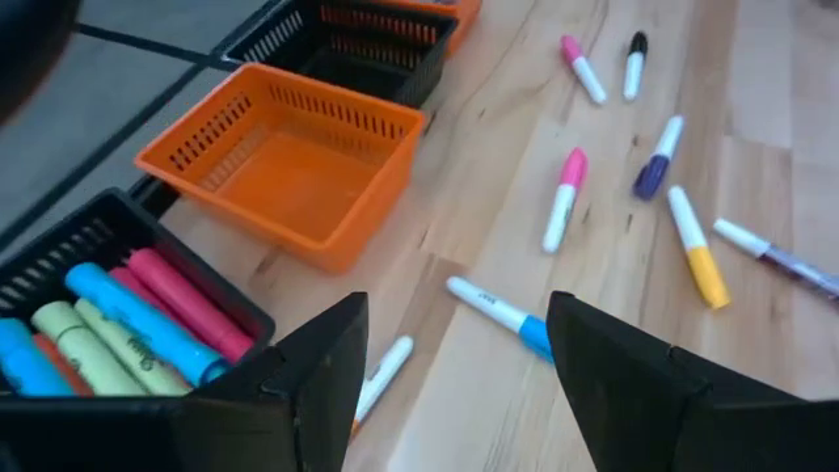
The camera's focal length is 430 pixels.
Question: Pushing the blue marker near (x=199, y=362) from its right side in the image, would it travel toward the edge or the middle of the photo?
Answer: The edge.

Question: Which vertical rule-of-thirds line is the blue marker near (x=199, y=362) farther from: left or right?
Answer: Right.

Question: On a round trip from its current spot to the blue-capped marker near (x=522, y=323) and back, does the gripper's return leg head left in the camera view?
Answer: Yes.

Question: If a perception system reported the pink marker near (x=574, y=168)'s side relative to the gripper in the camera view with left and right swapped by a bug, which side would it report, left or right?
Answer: Left.

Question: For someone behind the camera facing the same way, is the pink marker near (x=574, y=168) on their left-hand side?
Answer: No.

